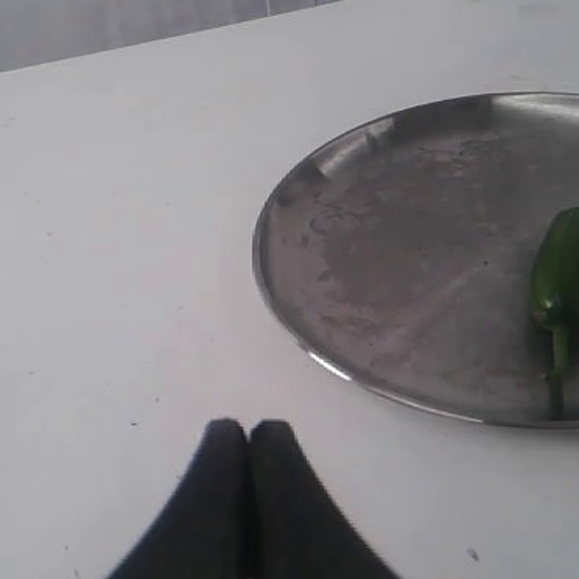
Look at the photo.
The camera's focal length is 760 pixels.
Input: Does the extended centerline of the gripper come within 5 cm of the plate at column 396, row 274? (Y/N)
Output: N
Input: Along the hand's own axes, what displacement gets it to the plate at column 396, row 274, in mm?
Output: right: 75, down: 60, forward: 247
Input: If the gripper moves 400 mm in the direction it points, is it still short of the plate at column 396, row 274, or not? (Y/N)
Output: N
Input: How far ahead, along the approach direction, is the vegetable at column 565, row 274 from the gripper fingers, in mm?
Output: 196
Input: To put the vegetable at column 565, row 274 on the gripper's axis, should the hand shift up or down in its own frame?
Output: down
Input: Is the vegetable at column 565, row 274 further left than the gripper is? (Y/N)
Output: N
